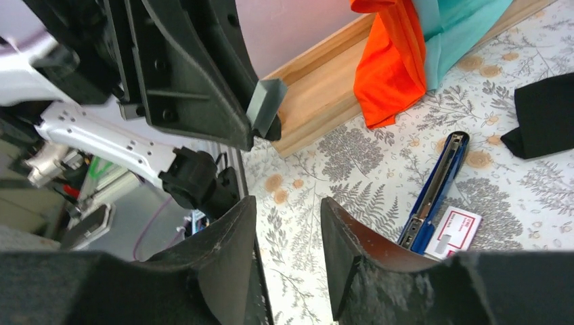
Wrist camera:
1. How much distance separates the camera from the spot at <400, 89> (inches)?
19.3
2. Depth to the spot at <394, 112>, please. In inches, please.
19.7
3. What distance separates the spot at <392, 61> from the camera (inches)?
20.0
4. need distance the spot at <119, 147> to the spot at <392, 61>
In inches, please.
18.4
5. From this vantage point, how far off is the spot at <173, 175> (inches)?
17.9
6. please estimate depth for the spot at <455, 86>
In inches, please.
19.0
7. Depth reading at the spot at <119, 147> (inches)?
17.5
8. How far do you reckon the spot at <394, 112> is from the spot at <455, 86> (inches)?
4.2
